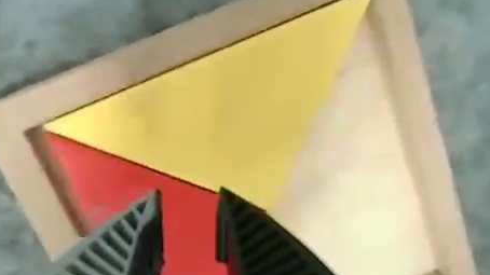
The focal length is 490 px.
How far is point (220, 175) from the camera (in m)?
0.138
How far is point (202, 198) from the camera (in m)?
0.140
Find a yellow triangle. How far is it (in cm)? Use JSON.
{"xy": [226, 119], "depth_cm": 13.4}
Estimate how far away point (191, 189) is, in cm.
13.9
